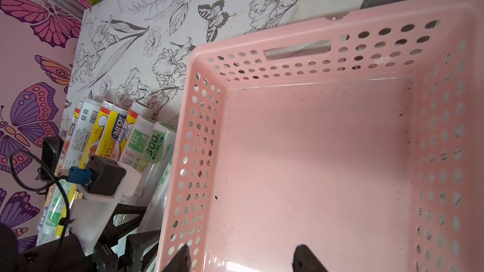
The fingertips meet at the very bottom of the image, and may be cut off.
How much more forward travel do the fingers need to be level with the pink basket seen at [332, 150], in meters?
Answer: 0.131 m.
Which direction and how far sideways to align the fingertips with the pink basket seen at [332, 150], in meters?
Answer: 0.104 m to the right.
